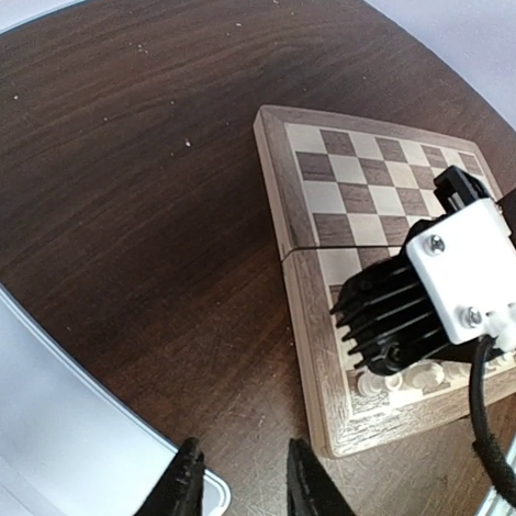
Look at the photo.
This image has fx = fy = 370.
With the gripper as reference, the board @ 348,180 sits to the right.
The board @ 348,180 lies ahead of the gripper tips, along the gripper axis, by 23.5 cm.
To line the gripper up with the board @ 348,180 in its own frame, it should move 8.5 cm right and 2.8 cm up.
